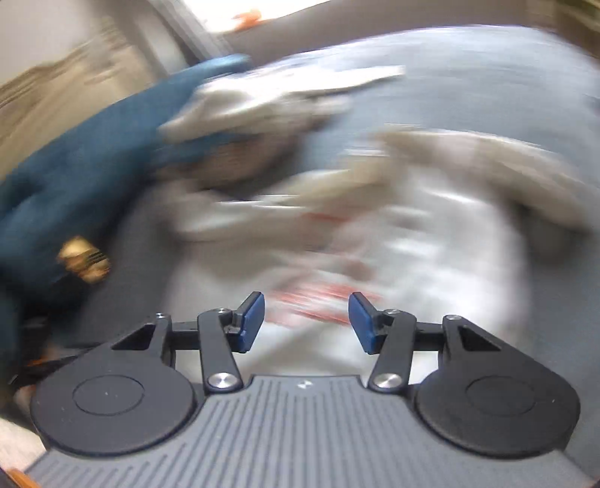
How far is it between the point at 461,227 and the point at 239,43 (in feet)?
6.36

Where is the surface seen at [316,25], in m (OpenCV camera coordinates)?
(0.064, -1.294, 1.383)

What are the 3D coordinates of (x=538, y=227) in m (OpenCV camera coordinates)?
(0.297, -0.011, 0.271)

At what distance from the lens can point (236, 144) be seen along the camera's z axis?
55.6 centimetres

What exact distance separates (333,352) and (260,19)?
1.99m

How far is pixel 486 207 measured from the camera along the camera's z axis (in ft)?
1.00

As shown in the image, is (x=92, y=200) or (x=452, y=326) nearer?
(x=452, y=326)

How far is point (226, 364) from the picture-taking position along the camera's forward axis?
66 mm

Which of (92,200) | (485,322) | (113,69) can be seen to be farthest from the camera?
(113,69)

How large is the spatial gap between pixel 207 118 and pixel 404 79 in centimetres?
45.7

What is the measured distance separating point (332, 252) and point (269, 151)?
0.890 feet

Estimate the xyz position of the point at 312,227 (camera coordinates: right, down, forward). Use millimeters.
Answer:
(8, -12, 400)

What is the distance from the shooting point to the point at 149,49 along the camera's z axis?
131.3 cm

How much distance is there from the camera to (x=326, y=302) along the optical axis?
327 mm

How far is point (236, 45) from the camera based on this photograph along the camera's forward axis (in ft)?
5.21

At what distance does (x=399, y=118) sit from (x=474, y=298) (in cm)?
37.3

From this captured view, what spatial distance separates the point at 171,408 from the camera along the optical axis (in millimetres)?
46

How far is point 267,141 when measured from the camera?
0.52 m

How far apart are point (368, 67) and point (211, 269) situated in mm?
660

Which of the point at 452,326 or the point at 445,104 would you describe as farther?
the point at 445,104

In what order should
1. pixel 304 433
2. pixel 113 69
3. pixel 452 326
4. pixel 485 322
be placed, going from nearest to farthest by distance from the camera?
1. pixel 304 433
2. pixel 452 326
3. pixel 485 322
4. pixel 113 69

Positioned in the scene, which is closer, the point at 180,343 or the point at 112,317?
the point at 180,343

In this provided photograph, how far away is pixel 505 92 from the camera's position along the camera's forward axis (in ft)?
1.36
